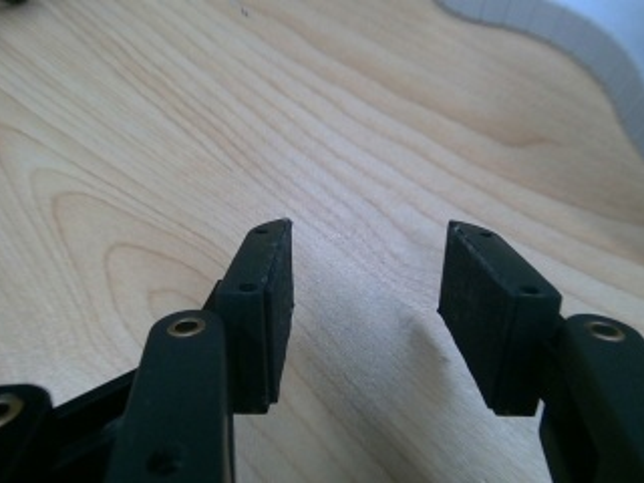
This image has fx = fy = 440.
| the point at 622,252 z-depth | 12.7 centimetres |
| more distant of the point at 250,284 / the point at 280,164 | The point at 280,164 |
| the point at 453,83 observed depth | 16.6 centimetres |
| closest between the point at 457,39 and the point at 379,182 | The point at 379,182 |
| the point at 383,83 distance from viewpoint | 16.7 centimetres |
